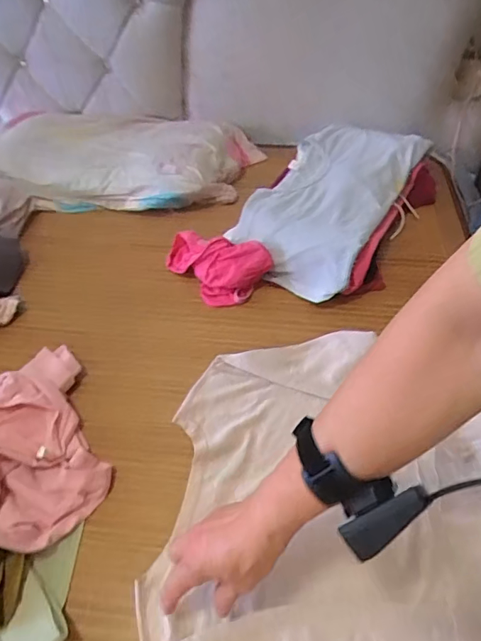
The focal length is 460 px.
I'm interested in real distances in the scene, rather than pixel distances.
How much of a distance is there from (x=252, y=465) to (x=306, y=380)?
5.71 inches

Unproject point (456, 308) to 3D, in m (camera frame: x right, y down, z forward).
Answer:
(0.130, -0.007, 0.278)

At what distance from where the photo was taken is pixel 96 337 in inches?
28.72

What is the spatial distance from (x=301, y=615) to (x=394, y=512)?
0.638 ft

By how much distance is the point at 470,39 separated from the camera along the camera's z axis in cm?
106.0

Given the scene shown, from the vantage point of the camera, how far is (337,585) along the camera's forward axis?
1.547 feet

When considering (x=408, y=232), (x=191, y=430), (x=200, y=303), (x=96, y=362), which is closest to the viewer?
(x=191, y=430)

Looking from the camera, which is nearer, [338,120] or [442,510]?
[442,510]

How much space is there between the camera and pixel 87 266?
2.826 ft

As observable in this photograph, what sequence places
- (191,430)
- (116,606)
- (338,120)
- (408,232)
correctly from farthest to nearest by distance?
(338,120) > (408,232) > (191,430) > (116,606)

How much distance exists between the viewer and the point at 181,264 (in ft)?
2.64

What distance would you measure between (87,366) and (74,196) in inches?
17.09

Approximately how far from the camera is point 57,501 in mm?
530

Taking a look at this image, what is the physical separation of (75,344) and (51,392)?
0.388 feet

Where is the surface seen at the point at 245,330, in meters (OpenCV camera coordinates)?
(0.007, 0.016, 0.731)

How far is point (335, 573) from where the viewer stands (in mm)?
479

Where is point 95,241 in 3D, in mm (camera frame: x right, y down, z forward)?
(-287, -157, 918)

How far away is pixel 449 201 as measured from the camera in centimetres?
96.6

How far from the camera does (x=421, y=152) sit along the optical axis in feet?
3.17

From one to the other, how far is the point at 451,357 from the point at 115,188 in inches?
32.26

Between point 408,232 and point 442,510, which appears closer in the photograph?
point 442,510

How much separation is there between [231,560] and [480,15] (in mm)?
1211

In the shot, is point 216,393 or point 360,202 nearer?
point 216,393
